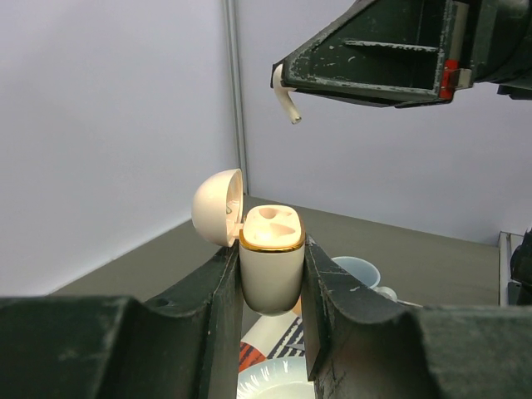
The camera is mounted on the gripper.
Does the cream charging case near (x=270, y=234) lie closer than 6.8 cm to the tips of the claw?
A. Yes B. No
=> A
